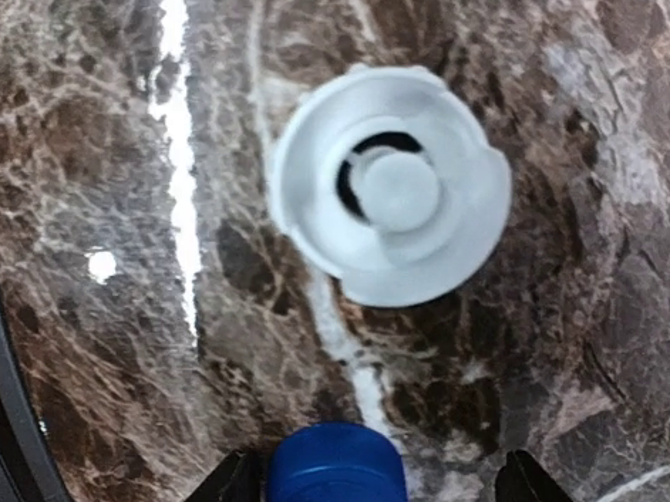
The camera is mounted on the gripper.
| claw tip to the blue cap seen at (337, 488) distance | 1.4 cm |
